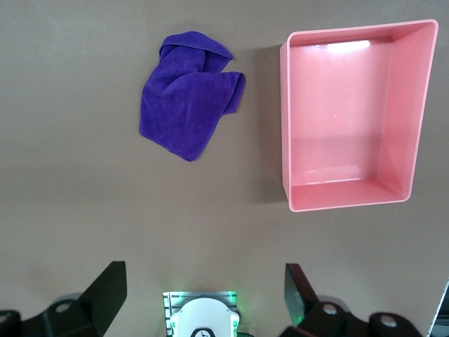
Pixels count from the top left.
**If the pink bin at pixel (354, 83) were pushed to the left in the image, would it end up nearer the photo's centre?**
yes

**To centre the pink bin at pixel (354, 83) by trimming the frame, which side should I trim, left or right?**
left

